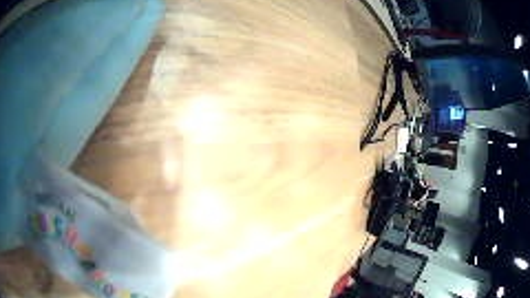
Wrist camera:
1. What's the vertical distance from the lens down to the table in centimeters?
9.0
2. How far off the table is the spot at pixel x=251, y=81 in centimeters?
0.0
